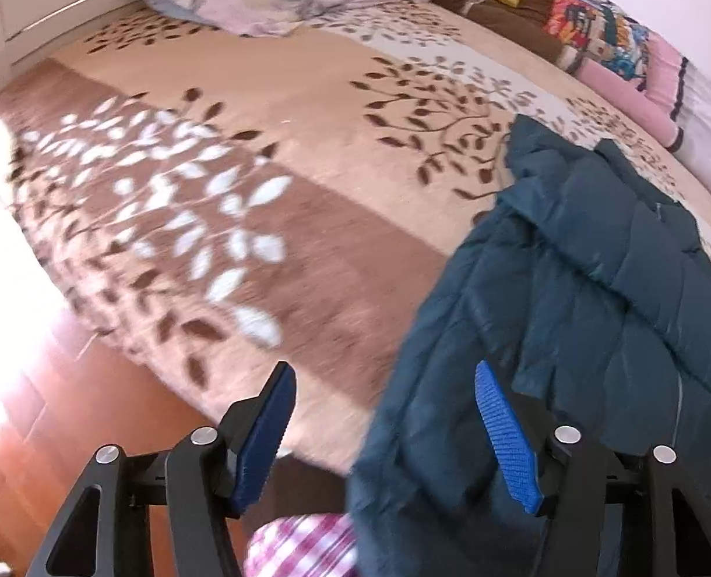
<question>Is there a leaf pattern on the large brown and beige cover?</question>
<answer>Yes, it has dark and white leaves on it.</answer>
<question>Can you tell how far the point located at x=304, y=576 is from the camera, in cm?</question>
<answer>The depth is 14.7cm.</answer>
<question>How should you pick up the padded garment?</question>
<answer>Pinch a fold of fabric and lift slowly.</answer>
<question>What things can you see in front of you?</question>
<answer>A bed with a patterned cover, a dark blue padded jacket, colourful fabrics, pink and white checked cloth and a reddish floor.</answer>
